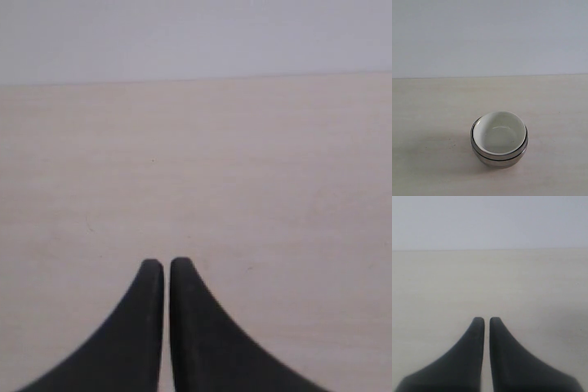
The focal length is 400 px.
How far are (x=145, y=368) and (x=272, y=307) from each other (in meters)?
0.266

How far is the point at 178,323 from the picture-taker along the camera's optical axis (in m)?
0.087

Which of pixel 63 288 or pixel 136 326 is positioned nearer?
pixel 136 326

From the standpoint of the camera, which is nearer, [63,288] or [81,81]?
[63,288]

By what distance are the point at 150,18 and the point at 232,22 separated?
125mm

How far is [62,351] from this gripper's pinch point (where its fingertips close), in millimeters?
208

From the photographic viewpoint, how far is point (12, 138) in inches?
20.72

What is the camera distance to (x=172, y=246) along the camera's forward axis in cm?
36.6

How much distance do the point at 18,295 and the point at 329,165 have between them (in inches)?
13.41

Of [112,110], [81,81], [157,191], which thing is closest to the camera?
[157,191]

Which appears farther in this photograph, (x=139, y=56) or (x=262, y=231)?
(x=139, y=56)

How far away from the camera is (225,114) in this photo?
0.562m

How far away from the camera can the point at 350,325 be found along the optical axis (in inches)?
12.02

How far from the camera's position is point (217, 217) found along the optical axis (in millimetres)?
398

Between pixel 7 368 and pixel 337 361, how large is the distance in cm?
22.5

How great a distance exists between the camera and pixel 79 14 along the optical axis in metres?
0.597

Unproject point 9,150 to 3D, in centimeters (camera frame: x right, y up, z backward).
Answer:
(-23.9, 5.8, -50.2)

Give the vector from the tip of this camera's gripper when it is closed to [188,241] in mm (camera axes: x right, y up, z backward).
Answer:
(1, -15, -251)

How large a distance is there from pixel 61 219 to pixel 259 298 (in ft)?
0.676

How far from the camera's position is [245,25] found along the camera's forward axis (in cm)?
60.9

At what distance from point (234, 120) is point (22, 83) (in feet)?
1.233

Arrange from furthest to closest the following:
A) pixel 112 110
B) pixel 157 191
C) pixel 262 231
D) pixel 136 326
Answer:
pixel 112 110 → pixel 157 191 → pixel 262 231 → pixel 136 326

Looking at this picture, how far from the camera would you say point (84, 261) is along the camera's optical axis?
35.5 cm

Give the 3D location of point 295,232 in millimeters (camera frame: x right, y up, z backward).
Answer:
(91, -33, -379)

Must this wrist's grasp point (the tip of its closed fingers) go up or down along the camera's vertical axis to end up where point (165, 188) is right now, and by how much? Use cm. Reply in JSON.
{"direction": "up", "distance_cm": 3.4}

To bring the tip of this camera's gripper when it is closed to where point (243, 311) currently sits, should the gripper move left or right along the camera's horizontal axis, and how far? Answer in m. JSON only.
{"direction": "right", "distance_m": 0.044}

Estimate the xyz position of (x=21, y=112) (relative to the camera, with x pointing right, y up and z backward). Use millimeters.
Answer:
(-261, 125, -586)
